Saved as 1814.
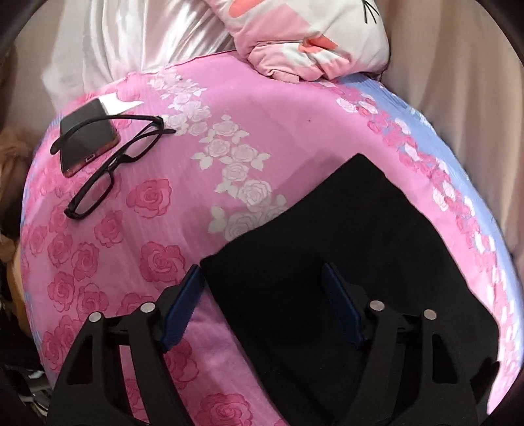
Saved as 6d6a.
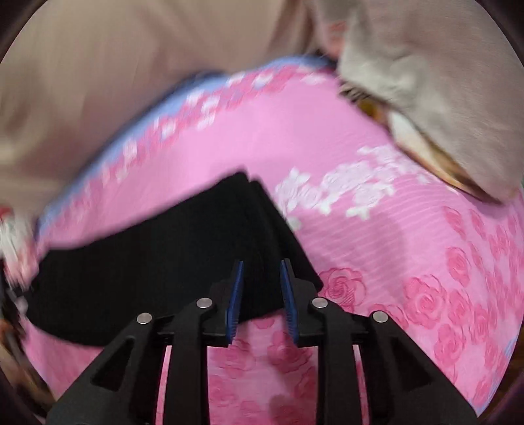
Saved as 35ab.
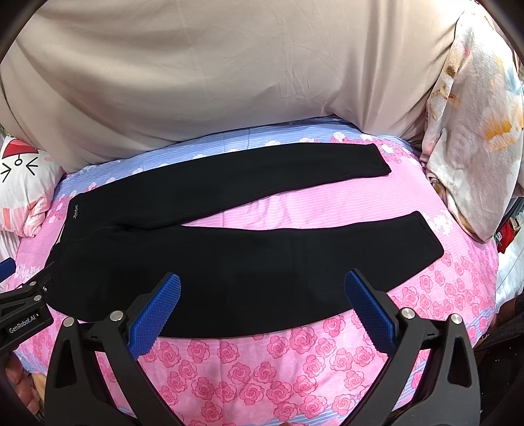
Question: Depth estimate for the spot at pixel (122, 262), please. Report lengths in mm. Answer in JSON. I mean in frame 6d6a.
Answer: {"answer_mm": 190}

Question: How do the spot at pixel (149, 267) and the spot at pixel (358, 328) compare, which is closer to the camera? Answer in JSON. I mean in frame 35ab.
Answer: {"answer": "spot at pixel (358, 328)"}

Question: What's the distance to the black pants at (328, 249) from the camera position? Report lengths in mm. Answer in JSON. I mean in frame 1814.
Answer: {"answer_mm": 117}

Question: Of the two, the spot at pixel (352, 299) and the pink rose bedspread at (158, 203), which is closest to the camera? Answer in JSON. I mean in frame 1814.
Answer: {"answer": "spot at pixel (352, 299)"}

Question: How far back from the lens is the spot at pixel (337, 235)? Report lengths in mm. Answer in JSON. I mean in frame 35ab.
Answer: {"answer_mm": 320}

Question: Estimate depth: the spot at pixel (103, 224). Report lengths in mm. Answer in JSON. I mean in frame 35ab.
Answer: {"answer_mm": 343}

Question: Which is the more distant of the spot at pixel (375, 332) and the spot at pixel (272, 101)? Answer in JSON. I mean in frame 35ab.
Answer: {"answer": "spot at pixel (272, 101)"}

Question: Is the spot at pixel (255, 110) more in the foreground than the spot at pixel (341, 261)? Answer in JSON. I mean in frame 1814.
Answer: {"answer": false}

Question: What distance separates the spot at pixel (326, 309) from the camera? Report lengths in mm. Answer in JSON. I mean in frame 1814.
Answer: {"answer_mm": 102}

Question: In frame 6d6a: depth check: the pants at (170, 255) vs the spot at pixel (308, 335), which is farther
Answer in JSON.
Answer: {"answer": "pants at (170, 255)"}

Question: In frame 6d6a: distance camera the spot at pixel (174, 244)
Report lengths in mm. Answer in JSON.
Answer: {"answer_mm": 190}

